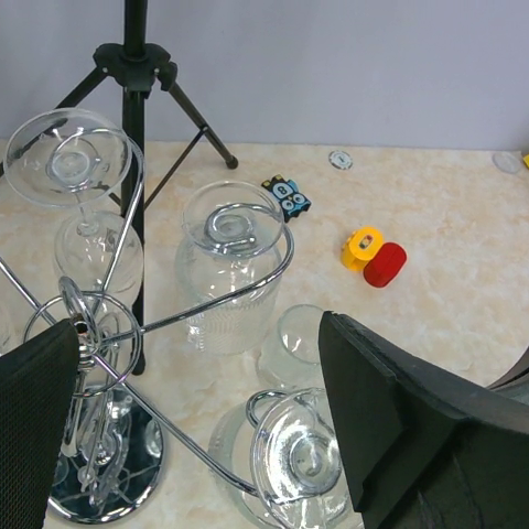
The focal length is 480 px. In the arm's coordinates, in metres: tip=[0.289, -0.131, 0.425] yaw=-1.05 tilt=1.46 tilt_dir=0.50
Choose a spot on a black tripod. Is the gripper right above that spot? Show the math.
Black tripod: at (133, 61)
Where the gripper would land: (140, 499)
Gap right in the picture ≈ -0.044 m
Gap up in the picture ≈ 0.315 m
Picture right, in the arm's axes = (cos(yaw), sin(yaw)) = (cos(-1.05), sin(-1.05)) = (0.498, -0.867)
Picture up, in the arm's axes = (-sin(yaw), cos(yaw)) = (0.867, 0.498)
Move = gap right * picture right + gap up * picture up = -0.044 * (0.498, -0.867) + 0.315 * (0.867, 0.498) = (0.251, 0.195) m
Target = tip + move = (0.289, -0.131) + (0.251, 0.195) = (0.540, 0.064) m
Length of the move = sqrt(0.251^2 + 0.195^2) = 0.318 m
Lined up (within 0.02 m)? 0.318 >= 0.02, so no
